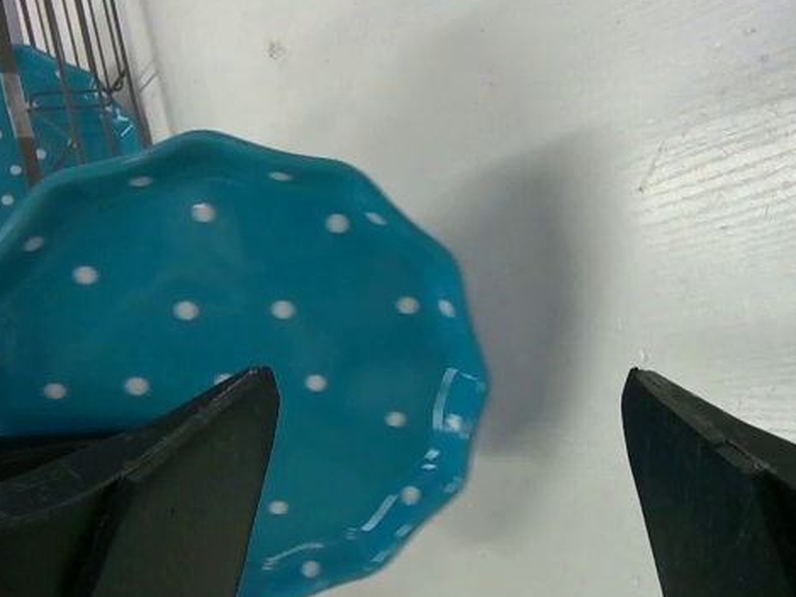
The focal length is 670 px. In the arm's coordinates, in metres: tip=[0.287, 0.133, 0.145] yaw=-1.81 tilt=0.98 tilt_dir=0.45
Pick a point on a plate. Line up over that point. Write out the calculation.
Plate: pixel (246, 307)
Where the gripper would land: (712, 297)
Error right in the image ≈ -0.126 m
Error up in the image ≈ -0.002 m
Image right, in the arm's axes = (cos(yaw), sin(yaw)) = (cos(-1.81), sin(-1.81)) = (-0.237, -0.972)
Image up, in the arm's axes = (-sin(yaw), cos(yaw)) = (0.972, -0.237)
Move = error right × image right + error up × image up = -0.126 × (-0.237, -0.972) + (-0.002) × (0.972, -0.237) = (0.028, 0.123) m
Goal = tip + move = (0.287, 0.133) + (0.028, 0.123) = (0.315, 0.256) m
Distance to move = √(0.028² + 0.123²) = 0.126 m
Lined up already (within 0.02 m)? 0.126 ≥ 0.02, so no
